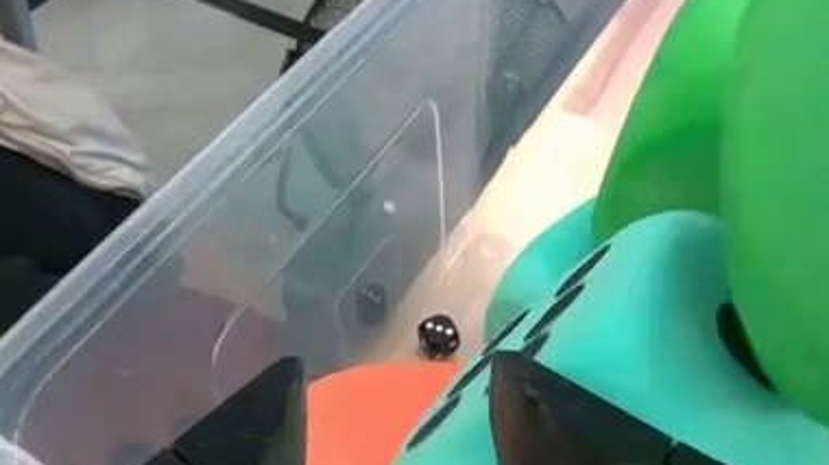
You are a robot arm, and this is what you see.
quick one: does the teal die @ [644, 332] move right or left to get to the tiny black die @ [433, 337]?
Left
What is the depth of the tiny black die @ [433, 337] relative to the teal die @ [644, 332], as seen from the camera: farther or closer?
Farther
